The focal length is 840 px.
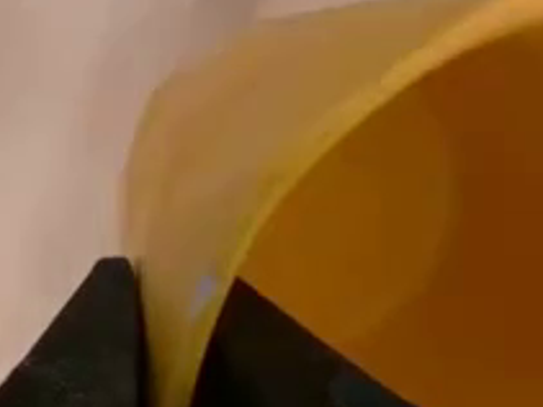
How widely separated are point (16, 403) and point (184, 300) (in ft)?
0.072

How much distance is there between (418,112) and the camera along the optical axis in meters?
0.151

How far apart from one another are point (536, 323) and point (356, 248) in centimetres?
3.1

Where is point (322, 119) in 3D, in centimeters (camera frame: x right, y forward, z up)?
(0.4, 7.8, 0.8)

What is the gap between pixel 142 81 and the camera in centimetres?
27.1

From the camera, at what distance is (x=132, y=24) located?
10.43 inches

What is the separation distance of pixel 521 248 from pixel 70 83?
0.161 meters

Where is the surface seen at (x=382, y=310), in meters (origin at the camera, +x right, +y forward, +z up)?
(0.019, 0.161, -0.019)

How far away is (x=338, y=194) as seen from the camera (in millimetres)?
155

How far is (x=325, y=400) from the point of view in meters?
0.071

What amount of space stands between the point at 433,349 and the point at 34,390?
0.100 meters

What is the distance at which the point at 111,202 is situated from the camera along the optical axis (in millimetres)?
277

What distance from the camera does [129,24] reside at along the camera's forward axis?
10.42 inches

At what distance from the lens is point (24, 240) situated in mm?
269

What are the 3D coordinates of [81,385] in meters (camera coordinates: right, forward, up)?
(-0.016, 0.069, -0.015)

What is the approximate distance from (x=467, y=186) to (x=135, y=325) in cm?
8.6

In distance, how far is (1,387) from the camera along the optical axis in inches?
2.67
